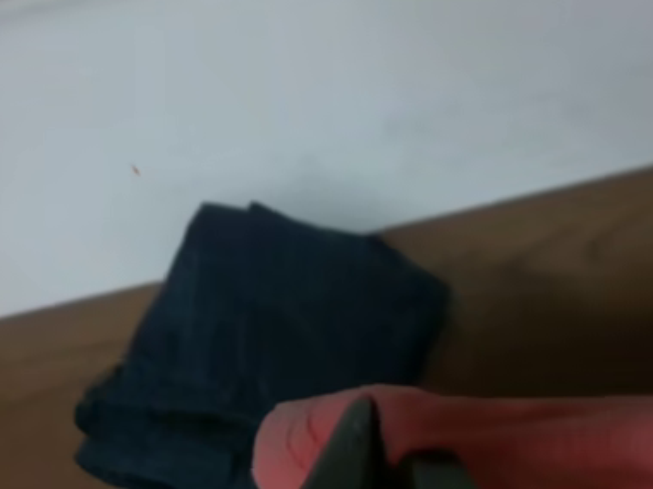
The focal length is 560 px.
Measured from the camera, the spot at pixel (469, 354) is 22.1 inches away.
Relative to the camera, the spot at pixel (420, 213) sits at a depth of 26.7 inches.
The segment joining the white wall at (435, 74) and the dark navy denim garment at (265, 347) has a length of 11.9 inches.
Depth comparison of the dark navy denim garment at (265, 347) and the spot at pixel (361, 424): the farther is the dark navy denim garment at (265, 347).
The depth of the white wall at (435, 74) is 20.8 inches.
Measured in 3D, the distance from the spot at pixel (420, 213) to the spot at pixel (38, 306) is 20.0 inches.
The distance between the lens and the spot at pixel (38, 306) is 30.3 inches.
